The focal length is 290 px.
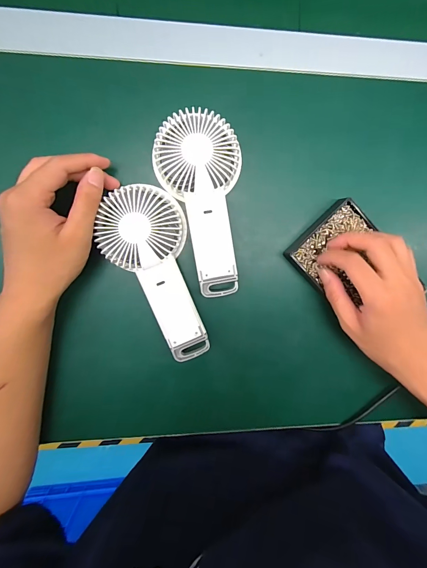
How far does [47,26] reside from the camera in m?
0.287

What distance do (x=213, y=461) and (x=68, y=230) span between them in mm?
302

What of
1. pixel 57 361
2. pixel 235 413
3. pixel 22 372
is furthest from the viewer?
pixel 235 413

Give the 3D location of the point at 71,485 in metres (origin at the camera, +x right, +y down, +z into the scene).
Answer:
(-0.485, 0.688, 1.099)

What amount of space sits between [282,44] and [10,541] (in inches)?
20.88

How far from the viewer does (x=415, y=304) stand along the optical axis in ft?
0.830

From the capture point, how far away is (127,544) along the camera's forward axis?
0.282 meters

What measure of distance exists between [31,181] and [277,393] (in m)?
0.312

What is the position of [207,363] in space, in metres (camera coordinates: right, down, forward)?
(-0.006, 0.088, 0.338)

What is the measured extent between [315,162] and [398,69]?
0.126 metres

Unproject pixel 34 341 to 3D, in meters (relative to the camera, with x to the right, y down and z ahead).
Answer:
(-0.157, 0.049, 0.273)

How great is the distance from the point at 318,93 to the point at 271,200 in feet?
0.413

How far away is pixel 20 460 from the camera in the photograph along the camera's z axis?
308 millimetres

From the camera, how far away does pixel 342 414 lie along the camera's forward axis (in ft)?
1.149

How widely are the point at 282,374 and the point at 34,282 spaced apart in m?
0.259

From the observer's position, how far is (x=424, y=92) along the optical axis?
28.8 cm

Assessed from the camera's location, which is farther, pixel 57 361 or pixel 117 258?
pixel 57 361

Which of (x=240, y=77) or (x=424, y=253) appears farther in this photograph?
(x=424, y=253)

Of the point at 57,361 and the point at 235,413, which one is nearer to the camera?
the point at 57,361

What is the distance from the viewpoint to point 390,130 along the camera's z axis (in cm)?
30.3

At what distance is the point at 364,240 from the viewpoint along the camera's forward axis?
0.266 metres

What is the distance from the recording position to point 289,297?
1.071 ft

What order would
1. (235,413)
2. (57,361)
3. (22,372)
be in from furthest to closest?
(235,413) → (57,361) → (22,372)
